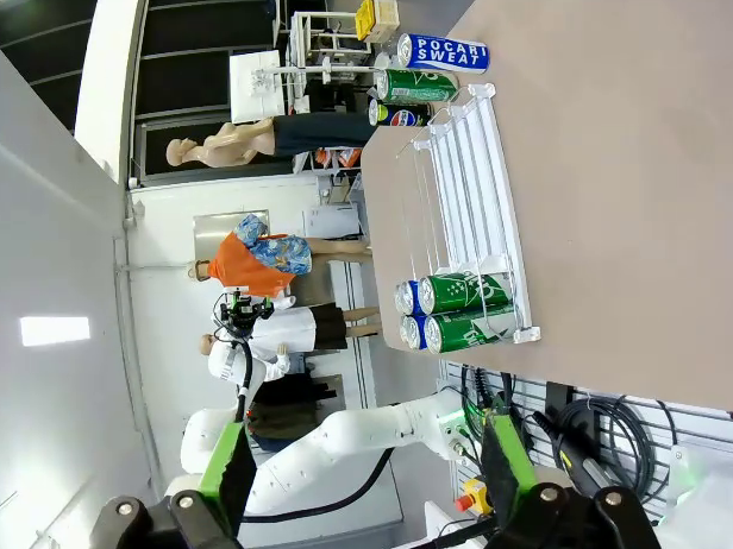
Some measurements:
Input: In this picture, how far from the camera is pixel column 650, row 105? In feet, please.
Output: It's 1.1 ft away.
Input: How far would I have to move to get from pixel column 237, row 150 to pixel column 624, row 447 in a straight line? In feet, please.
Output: roughly 7.9 ft
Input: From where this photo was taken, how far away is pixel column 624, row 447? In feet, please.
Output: Around 1.9 ft.
